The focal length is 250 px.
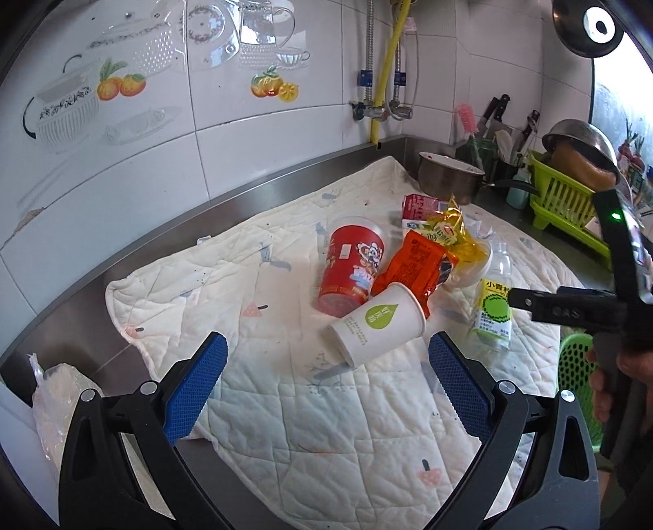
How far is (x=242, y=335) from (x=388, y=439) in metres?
0.204

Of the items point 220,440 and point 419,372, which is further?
point 419,372

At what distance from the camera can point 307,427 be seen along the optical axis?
20.3cm

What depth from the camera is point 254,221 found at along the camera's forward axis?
1.239 feet

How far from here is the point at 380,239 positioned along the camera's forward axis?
1.095 ft

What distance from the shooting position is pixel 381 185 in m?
0.609

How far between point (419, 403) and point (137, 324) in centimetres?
34.9

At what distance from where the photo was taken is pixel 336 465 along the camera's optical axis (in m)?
0.173

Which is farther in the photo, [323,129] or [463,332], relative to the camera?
[323,129]

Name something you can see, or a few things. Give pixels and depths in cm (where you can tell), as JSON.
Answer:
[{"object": "plastic bag", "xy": [53, 391]}, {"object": "orange wrapper", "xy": [416, 261], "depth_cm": 31.8}, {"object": "quilted white cloth", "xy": [286, 408], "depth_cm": 21.8}, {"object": "green mesh basket", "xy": [576, 367]}, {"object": "red printed cup", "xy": [353, 265], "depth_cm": 29.2}, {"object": "white paper cup", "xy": [378, 328], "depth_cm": 23.1}]

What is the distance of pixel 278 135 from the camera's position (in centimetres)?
38.3

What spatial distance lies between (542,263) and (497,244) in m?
0.152

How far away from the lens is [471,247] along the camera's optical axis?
0.322 metres

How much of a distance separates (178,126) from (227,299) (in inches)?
9.68

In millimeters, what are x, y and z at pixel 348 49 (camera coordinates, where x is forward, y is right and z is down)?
(389, 42, -454)

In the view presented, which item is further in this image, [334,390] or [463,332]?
[463,332]

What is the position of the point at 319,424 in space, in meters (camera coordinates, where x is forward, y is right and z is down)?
(0.205, -0.009, 0.153)

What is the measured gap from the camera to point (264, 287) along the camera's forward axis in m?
0.352
